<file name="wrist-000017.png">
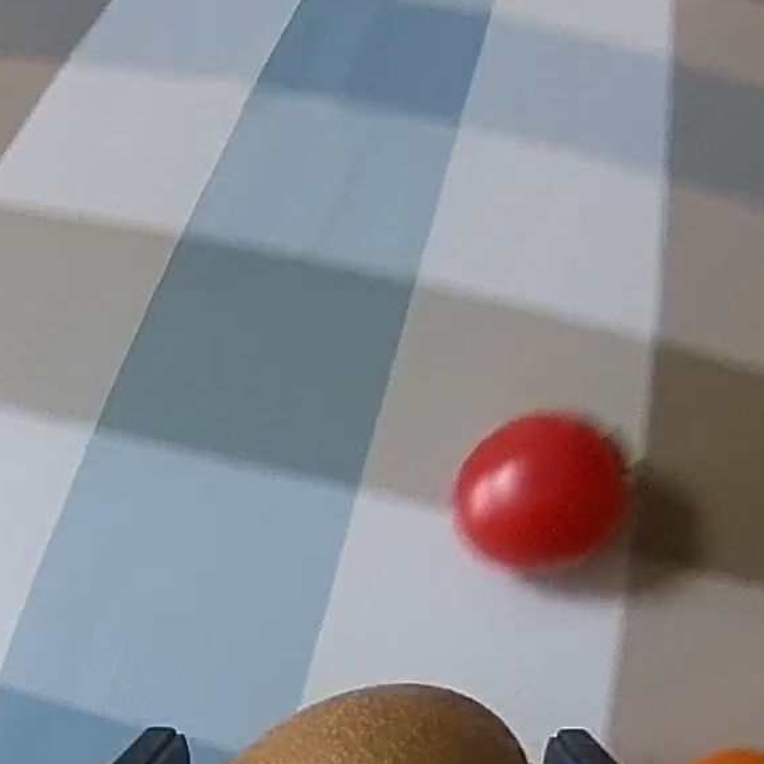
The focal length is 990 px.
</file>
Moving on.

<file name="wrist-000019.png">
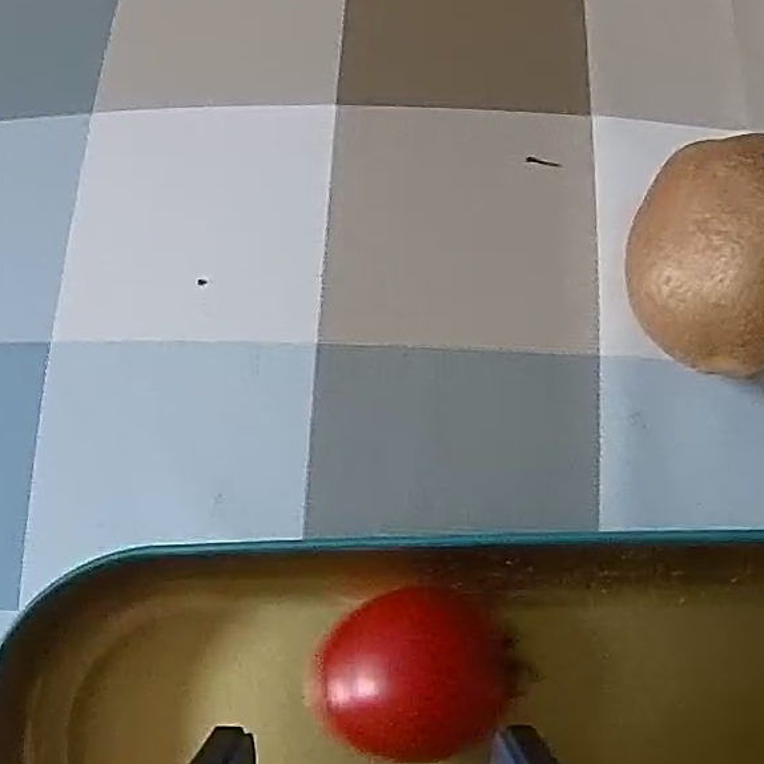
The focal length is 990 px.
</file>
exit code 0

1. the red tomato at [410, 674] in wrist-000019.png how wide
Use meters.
0.039 m
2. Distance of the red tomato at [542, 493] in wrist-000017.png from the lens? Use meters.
0.198 m
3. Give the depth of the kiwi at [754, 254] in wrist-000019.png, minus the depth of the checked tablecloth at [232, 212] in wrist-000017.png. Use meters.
-0.083 m
